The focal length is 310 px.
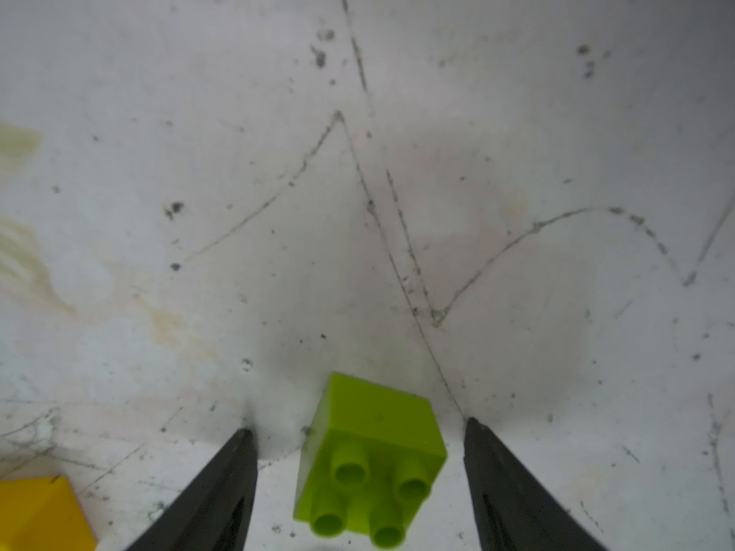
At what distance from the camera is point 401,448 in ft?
0.251

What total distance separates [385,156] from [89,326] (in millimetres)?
87

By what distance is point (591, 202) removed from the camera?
0.263 ft

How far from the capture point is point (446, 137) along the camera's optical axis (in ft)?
0.237

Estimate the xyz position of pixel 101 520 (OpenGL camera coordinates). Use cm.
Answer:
(-9.0, -7.7, -10.2)

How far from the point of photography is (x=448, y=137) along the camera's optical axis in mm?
72

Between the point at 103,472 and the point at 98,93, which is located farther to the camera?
the point at 103,472

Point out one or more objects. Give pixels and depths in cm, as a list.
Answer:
- green brick (370, 457): 7.7 cm

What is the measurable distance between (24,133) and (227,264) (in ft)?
0.160

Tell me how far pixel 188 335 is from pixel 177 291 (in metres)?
0.012

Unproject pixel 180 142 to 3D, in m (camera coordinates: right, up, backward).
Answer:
(-0.042, 0.028, -0.068)

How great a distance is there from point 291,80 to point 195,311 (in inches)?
2.30

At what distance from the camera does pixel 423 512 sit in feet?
0.371

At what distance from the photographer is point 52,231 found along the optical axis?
2.81 inches

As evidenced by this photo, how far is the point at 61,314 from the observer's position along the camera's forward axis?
0.257 feet

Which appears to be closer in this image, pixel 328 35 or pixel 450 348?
pixel 328 35

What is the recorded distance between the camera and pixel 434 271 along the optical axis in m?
0.083
